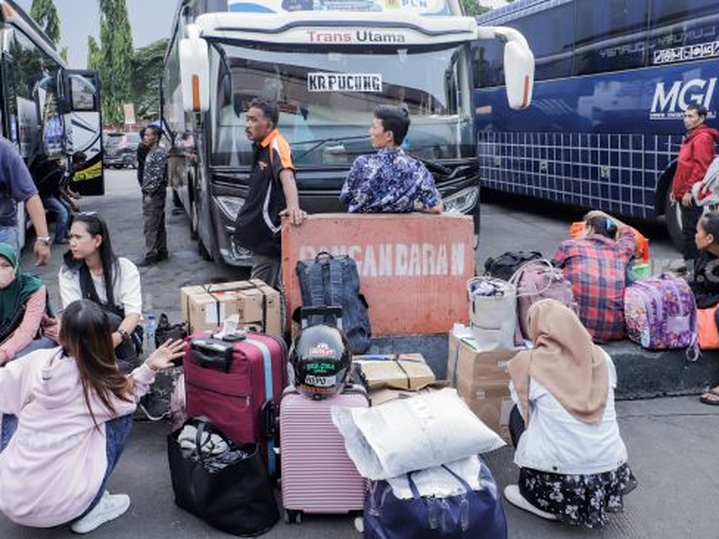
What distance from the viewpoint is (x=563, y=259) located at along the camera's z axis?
518cm

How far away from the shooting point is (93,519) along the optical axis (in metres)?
3.58

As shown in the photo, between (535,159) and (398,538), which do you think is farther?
(535,159)

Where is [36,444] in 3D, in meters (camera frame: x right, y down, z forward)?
(-1.40, 0.76, 3.37)

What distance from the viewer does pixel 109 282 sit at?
4.48 m

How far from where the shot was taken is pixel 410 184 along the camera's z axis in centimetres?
522

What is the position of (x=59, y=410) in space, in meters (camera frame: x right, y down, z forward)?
(-1.32, 0.62, 3.42)

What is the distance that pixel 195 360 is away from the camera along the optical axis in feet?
12.8

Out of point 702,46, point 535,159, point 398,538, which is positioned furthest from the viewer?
point 535,159

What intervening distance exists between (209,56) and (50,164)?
5.54m

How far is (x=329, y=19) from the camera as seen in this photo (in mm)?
7011

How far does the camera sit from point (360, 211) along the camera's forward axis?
5.28 m

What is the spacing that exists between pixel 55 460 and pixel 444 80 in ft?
17.1

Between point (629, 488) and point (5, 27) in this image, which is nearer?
point (629, 488)

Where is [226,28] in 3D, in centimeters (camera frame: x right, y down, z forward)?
(-117, -212, 688)

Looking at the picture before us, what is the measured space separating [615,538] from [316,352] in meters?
1.57

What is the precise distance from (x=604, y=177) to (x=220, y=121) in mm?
5763

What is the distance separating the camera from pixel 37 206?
16.7 feet

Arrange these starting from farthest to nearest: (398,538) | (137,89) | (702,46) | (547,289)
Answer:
(137,89) → (702,46) → (547,289) → (398,538)

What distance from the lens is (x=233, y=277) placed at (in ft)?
27.3

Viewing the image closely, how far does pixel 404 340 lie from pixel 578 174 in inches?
268

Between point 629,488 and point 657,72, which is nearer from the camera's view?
point 629,488

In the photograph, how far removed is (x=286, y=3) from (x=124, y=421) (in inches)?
191
